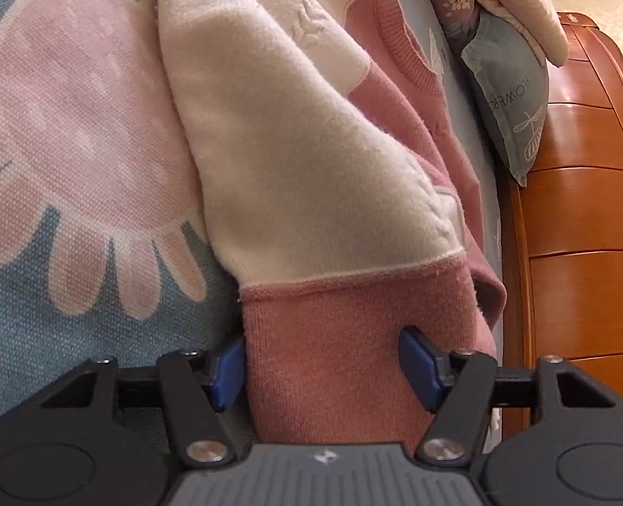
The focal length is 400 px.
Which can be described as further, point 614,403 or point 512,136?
point 512,136

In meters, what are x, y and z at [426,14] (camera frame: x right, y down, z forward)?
(0.204, -0.425, 0.604)

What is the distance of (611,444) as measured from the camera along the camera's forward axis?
54 millimetres

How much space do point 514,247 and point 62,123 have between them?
3.235 feet

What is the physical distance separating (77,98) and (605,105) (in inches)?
55.51

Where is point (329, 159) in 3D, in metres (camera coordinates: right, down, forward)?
(0.006, -0.031, 0.131)

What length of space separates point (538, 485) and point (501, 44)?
2.999 feet

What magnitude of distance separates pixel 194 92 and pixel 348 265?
0.084 metres

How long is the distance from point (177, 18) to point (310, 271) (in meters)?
0.107

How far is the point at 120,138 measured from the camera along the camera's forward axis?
0.115m

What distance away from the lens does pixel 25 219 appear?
0.285 ft

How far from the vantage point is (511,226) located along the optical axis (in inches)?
36.49

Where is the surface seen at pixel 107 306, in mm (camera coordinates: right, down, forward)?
(-61, 16, 109)

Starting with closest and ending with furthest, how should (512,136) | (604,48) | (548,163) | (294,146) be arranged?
(294,146), (512,136), (548,163), (604,48)

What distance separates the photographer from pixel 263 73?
132 mm

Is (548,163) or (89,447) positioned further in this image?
(548,163)

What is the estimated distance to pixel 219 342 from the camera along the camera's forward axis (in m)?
0.139

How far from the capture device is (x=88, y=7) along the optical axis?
4.01 inches

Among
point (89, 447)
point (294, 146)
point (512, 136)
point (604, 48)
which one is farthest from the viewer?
point (604, 48)

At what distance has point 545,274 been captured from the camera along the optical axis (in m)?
0.848

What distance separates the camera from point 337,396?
13.8cm

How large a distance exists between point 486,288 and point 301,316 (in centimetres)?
42.6

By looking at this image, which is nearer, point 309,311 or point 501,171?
point 309,311
